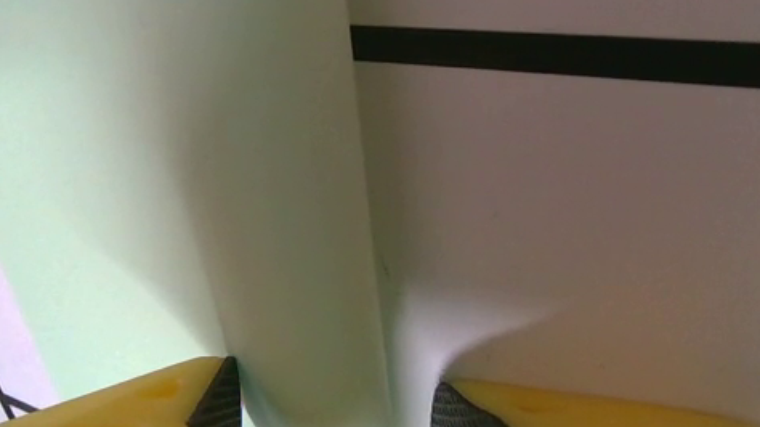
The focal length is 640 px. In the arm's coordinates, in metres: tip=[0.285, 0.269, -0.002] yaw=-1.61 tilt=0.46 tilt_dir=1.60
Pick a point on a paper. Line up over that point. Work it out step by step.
Paper: pixel (103, 81)
Spot straight below the gripper: (356, 385)
Gap right in the picture ≈ -0.031 m
Gap up in the picture ≈ 0.046 m
Picture right, in the arm's axes = (cos(yaw), sin(yaw)) = (cos(-1.61), sin(-1.61)) = (-0.039, -0.999)
Picture up, in the arm's axes = (-sin(yaw), cos(yaw)) = (0.999, -0.039)
Move = gap right × picture right + gap up × picture up = -0.031 × (-0.039, -0.999) + 0.046 × (0.999, -0.039) = (0.047, 0.029) m
Goal = tip + move = (0.285, 0.269) + (0.047, 0.029) = (0.332, 0.298) m
Length of the move = √(0.047² + 0.029²) = 0.055 m
Lined up before the move (within 0.02 m)? 0.055 ≥ 0.02, so no
